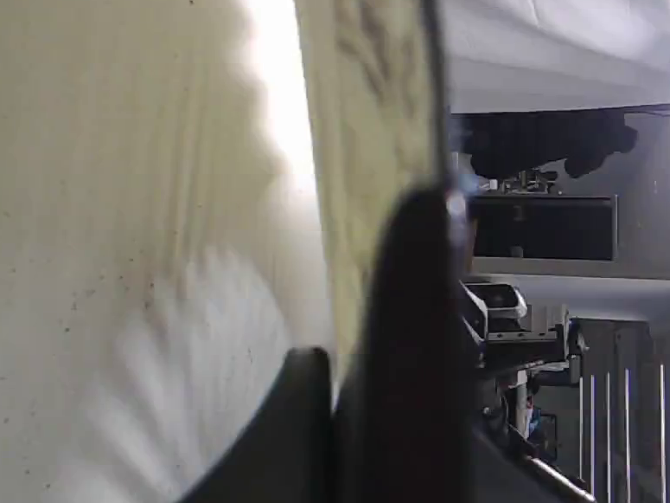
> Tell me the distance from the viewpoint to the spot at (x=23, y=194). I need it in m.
0.194 meters
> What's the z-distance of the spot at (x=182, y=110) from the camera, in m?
0.287 meters
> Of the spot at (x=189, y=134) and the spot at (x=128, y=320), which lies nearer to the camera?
the spot at (x=128, y=320)
